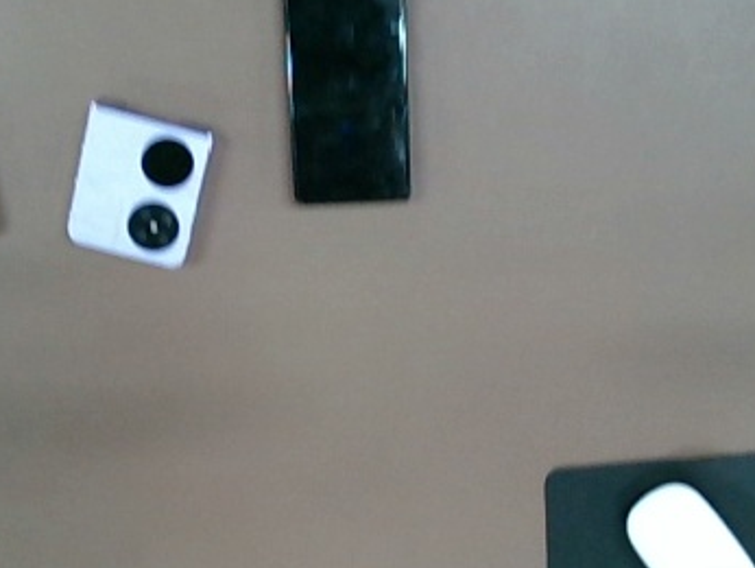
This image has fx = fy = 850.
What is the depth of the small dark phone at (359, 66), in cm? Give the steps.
True span ≈ 7.0 cm
Opposite edges: (285, 70), (403, 65)
Apparent span = √((403 - 285)² + (70 - 65)²) = 118 px
Depth = focal length × true span / apparent span = 850 × 7.0 / 118 = 50.4 cm
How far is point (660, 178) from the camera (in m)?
0.53
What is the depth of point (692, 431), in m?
0.57
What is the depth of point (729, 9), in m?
0.51
